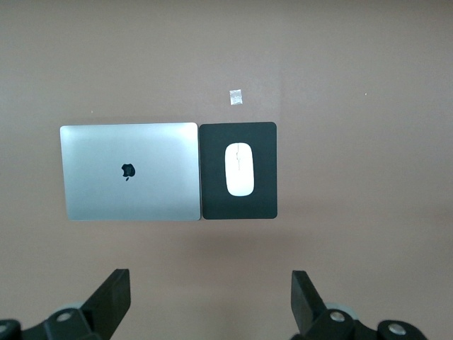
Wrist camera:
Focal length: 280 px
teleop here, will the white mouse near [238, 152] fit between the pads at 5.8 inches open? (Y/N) Y.
